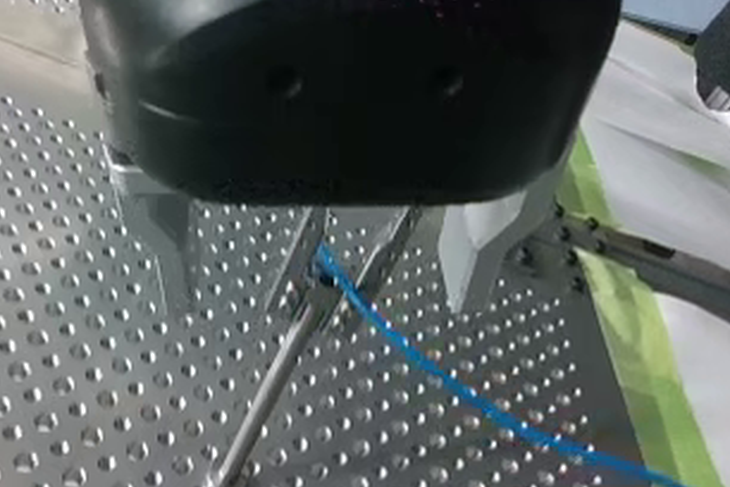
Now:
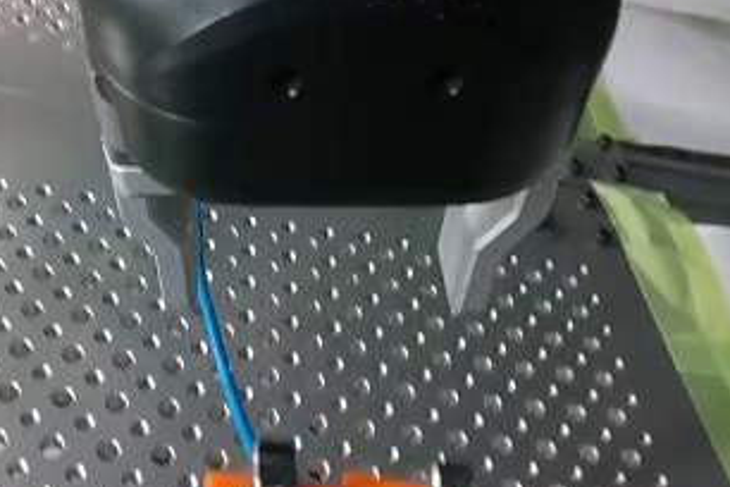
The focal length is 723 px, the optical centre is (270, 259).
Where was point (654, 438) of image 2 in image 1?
[591, 420]
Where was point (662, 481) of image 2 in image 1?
[591, 448]
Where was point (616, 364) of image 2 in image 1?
[570, 368]
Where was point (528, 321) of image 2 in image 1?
[505, 324]
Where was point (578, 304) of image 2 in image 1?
[547, 323]
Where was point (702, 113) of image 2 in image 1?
[679, 223]
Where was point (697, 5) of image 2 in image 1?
[693, 150]
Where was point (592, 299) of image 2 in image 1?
[560, 323]
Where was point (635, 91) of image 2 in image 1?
[625, 196]
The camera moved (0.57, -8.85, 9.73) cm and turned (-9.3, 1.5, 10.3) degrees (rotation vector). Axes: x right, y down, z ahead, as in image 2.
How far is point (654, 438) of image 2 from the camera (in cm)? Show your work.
Same point in image 1: (591, 420)
Lens distortion: small
Corrected for the turn = (591, 420) rotated by (9.3, -1.5, -10.3) degrees = (576, 243)
Disparity in y = 243 - 438 = -195 px
Pixels from centre = 243 - 259 = -16 px
Depth = (focal length * move down - pixels from centre * move ahead) / disparity = (723 * (-8.85) - (-16) * 9.73) / (-195) = (-6398.55 - (-155.68)) / (-195) = -6242.87 / (-195) = 32.0 cm
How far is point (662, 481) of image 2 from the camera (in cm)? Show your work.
Same point in image 1: (591, 448)
Lens distortion: small
Corrected for the turn = (591, 448) rotated by (9.3, -1.5, -10.3) degrees = (579, 270)
Disparity in y = 270 - 481 = -211 px
Pixels from centre = 270 - 259 = 11 px
Depth = (focal length * move down - pixels from centre * move ahead) / disparity = (723 * (-8.85) - 11 * 9.73) / (-211) = (-6398.55 - 107.03) / (-211) = -6505.58 / (-211) = 30.8 cm
